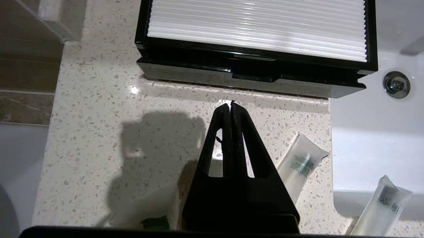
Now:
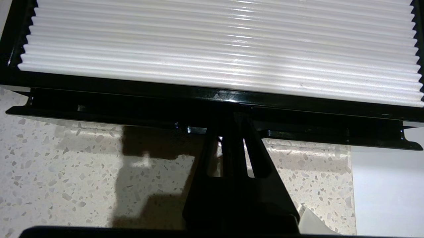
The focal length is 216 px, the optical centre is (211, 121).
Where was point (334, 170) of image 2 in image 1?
[319, 112]
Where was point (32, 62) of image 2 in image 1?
[153, 32]
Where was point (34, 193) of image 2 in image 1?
[127, 121]
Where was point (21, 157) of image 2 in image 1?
[117, 99]
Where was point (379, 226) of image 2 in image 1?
[355, 174]
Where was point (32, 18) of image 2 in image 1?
[151, 8]
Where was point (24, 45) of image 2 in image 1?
[149, 23]
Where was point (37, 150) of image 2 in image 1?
[127, 95]
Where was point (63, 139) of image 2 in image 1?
[143, 88]
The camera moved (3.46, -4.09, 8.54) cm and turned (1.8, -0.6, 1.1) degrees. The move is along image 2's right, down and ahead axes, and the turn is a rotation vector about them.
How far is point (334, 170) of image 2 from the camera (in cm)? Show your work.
Match in image 1: (319, 112)
Lens distortion: small
Corrected for the turn = (319, 112) rotated by (-1.8, 0.6, -1.1) degrees = (322, 117)
Disparity in y = 117 - 170 = -53 px
Pixels from centre = 117 - 121 = -4 px
Depth = (focal length * move down - pixels from centre * move ahead) / disparity = (216 * (-4.09) - (-4) * 8.54) / (-53) = (-883.44 - (-34.16)) / (-53) = -849.28 / (-53) = 16.0 cm
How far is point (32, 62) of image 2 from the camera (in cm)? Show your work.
Match in image 1: (153, 32)
Lens distortion: small
Corrected for the turn = (153, 32) rotated by (-1.8, 0.6, -1.1) degrees = (155, 41)
Disparity in x = 155 - 32 = 123 px
Pixels from centre = 155 - 211 = -56 px
Depth = (focal length * move right - pixels from centre * move ahead) / disparity = (216 * 3.46 - (-56) * 8.54) / 123 = (747.36 - (-478.24)) / 123 = 1225.6 / 123 = 10.0 cm
